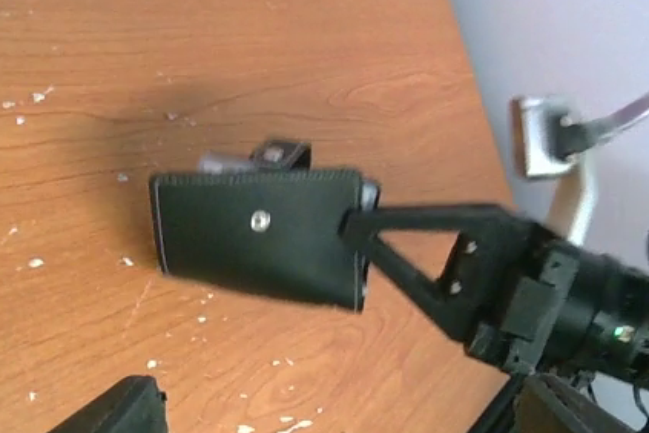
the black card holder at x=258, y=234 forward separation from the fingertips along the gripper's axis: 19.0 cm.
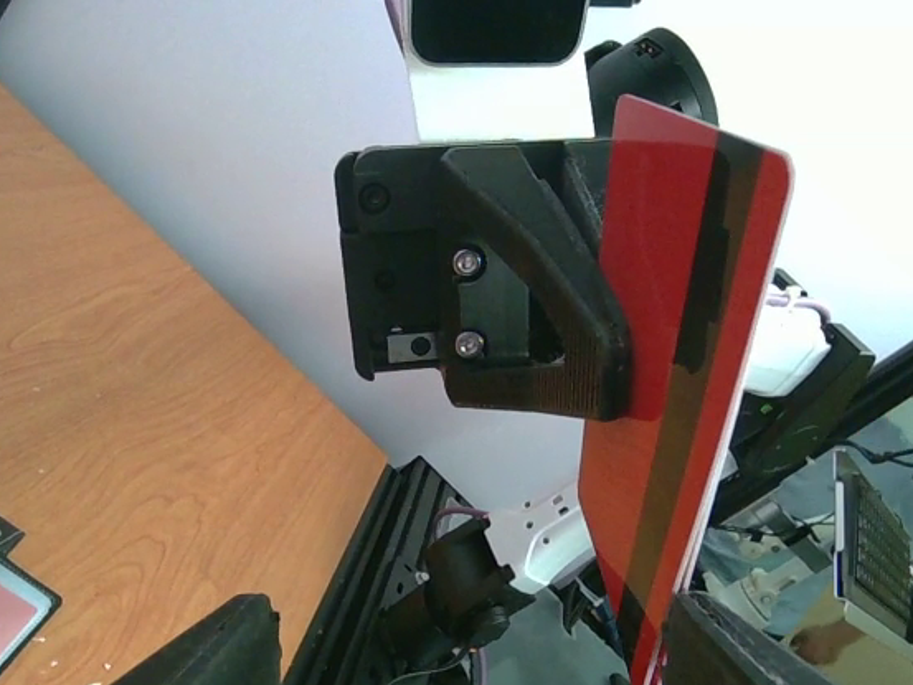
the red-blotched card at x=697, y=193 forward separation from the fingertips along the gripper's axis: 1.4 cm.
